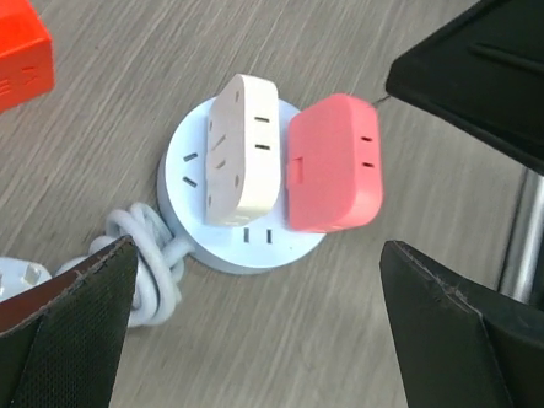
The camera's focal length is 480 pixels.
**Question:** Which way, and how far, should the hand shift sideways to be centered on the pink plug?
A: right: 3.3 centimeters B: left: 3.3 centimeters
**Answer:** A

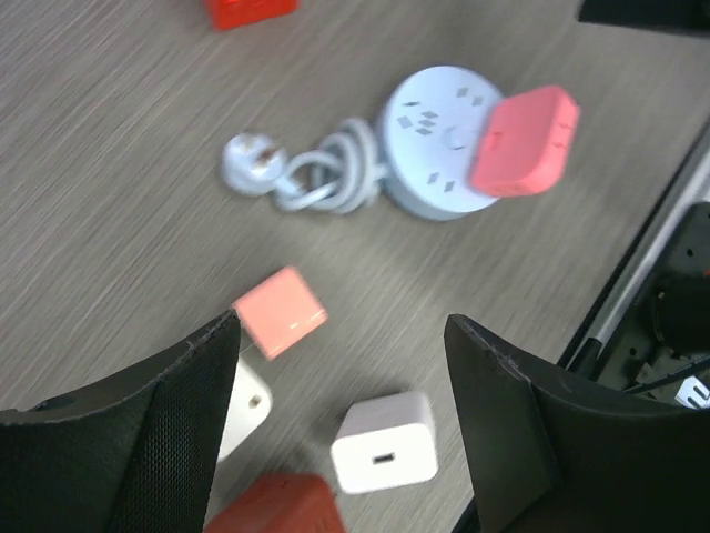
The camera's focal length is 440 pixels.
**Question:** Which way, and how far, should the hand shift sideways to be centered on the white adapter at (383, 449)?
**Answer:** right: 1.8 centimeters

